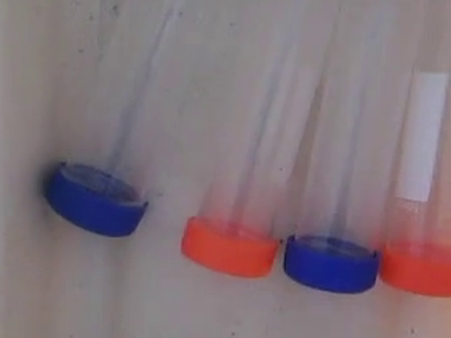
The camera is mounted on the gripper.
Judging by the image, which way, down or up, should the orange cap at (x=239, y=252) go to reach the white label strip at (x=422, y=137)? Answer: up
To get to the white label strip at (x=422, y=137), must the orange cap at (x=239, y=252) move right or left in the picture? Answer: right
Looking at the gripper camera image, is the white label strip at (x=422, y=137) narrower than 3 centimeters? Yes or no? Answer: yes
